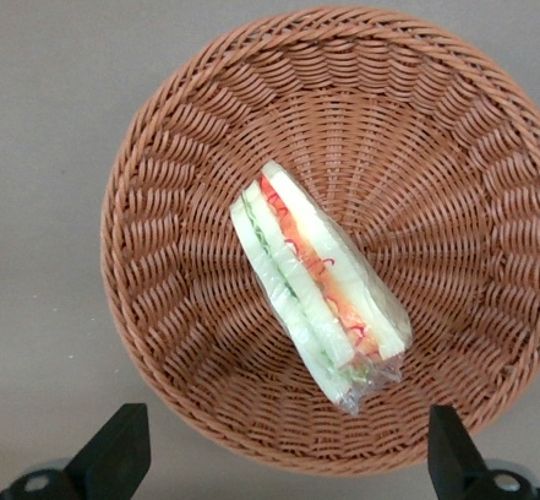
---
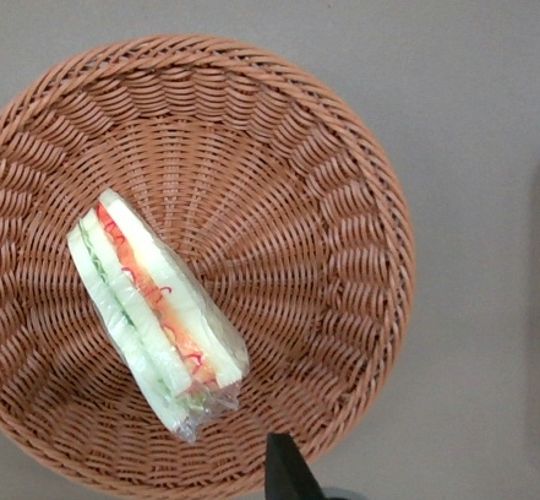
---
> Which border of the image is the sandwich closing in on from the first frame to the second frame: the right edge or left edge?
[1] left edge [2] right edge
[1] left edge
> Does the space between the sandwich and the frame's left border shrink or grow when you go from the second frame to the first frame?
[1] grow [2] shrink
[1] grow
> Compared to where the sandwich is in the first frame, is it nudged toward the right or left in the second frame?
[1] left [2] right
[1] left
